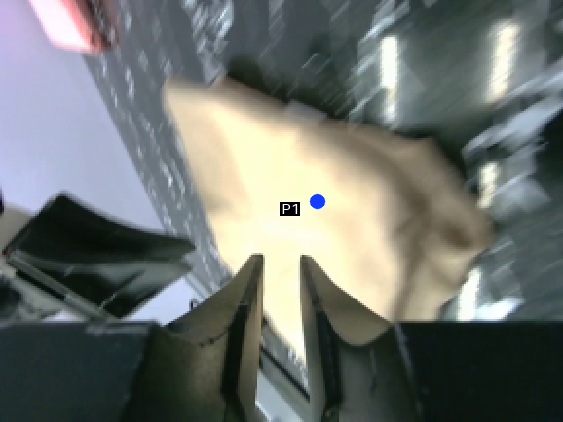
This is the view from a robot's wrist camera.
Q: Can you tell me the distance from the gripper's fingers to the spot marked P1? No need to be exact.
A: 6 centimetres
